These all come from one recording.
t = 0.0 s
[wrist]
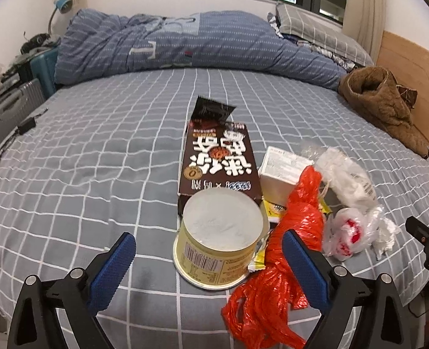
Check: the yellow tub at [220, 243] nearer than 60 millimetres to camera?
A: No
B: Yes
A
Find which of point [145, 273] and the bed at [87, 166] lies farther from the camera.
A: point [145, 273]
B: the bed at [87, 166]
B
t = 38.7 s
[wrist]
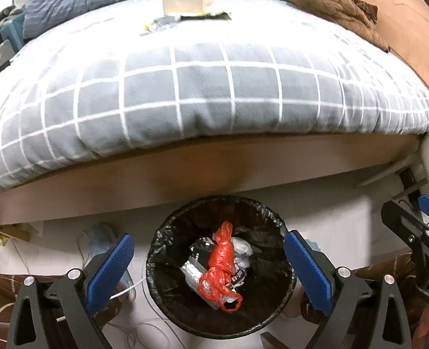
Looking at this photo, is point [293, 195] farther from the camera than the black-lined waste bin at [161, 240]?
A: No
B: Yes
B
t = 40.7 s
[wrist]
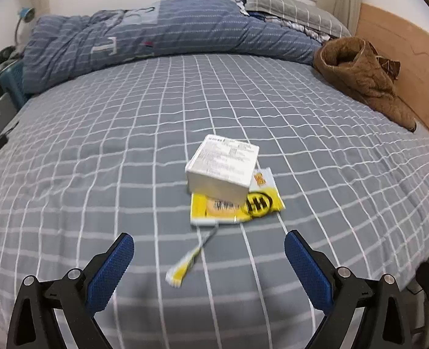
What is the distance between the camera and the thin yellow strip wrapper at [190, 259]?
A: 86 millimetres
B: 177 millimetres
B
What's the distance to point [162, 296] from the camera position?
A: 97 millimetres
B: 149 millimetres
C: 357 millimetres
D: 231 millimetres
B
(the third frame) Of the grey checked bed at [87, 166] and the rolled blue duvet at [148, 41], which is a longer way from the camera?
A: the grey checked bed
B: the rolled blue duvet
B
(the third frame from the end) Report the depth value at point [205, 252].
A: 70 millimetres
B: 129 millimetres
B
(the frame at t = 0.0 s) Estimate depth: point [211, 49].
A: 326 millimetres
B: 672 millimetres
B
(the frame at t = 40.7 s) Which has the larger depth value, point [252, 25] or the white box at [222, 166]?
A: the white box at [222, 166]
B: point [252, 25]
B
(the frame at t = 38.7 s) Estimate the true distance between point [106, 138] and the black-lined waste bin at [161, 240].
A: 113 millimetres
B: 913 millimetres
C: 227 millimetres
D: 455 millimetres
C
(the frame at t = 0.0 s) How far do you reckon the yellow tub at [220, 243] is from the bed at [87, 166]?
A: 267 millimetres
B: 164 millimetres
A
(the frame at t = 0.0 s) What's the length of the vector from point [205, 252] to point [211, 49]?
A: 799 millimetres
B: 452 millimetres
A
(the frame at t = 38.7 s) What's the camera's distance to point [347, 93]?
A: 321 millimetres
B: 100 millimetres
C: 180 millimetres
C
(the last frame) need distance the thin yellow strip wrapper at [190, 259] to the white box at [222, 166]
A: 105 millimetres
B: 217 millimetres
A
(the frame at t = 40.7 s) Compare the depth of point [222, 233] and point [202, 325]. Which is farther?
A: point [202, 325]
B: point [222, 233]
B
